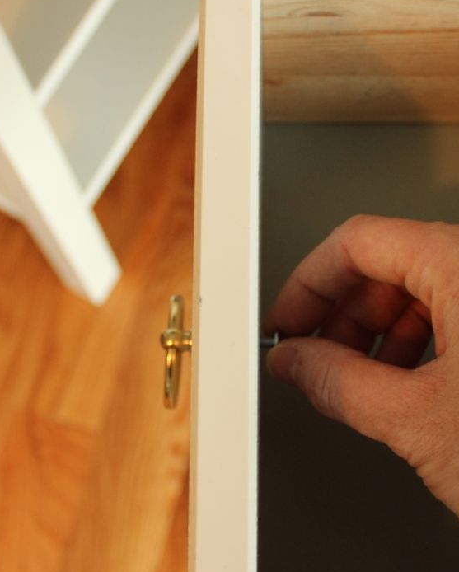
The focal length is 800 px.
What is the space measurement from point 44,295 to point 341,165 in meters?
0.50

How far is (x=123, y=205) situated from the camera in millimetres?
937

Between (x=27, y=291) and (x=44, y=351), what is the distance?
73 mm

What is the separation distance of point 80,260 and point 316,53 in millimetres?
442

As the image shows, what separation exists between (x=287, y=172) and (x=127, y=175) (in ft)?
1.56

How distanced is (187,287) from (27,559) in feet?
1.12

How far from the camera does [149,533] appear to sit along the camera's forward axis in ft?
2.74

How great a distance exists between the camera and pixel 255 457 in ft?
0.82

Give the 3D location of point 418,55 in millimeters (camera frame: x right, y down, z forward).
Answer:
(102, -124, 441)

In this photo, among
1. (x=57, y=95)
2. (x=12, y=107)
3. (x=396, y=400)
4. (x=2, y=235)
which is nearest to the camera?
(x=396, y=400)

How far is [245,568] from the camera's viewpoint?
0.23 m

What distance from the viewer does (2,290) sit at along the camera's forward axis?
36.0 inches

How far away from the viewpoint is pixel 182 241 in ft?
3.02

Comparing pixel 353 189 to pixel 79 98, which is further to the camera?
pixel 79 98

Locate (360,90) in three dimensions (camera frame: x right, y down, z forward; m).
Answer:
(0.08, -0.11, 0.47)

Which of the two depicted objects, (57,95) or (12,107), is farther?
(57,95)

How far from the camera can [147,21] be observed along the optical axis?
0.80 metres

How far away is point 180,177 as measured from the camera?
942mm

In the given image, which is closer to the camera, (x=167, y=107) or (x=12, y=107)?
(x=12, y=107)

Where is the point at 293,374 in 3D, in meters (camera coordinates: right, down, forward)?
(0.03, 0.04, 0.40)

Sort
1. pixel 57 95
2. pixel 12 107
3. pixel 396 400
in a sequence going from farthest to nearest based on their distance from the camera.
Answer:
1. pixel 57 95
2. pixel 12 107
3. pixel 396 400

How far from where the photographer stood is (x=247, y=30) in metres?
0.28

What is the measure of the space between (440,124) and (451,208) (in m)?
0.06
